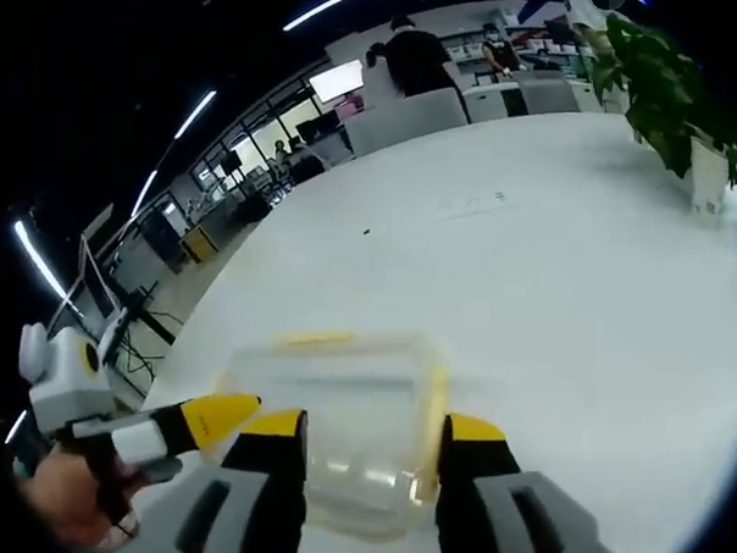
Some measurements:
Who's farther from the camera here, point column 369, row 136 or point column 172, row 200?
point column 172, row 200
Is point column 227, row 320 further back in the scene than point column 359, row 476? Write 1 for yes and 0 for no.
1
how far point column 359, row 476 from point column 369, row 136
about 99.0 cm
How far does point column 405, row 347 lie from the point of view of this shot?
about 20.3 cm
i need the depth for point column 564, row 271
about 19.0 cm
